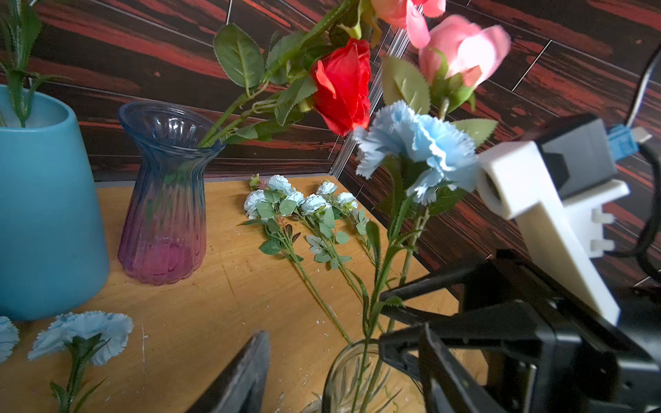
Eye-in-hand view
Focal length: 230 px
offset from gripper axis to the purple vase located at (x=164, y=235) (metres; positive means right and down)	(-0.220, 0.072)
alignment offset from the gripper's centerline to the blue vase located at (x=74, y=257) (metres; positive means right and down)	(-0.270, 0.060)
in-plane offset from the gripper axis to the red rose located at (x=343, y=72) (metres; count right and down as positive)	(0.003, -0.095)
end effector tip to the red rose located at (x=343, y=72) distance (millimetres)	165
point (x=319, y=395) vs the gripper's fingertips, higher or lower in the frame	lower
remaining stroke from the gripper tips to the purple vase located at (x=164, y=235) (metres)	0.184
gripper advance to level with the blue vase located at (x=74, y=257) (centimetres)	12.8
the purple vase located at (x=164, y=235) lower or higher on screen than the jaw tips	higher
